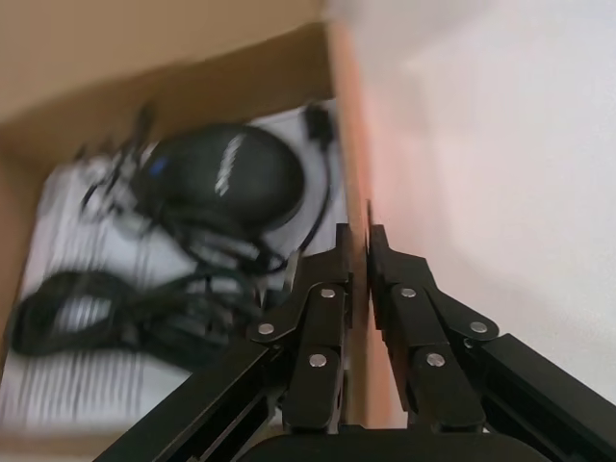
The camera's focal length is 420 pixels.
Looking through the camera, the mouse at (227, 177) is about 20.2 cm away.
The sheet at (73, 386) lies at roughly 22.8 cm from the camera.
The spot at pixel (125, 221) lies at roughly 25.2 cm from the camera.
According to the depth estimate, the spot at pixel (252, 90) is 23.1 cm from the camera.
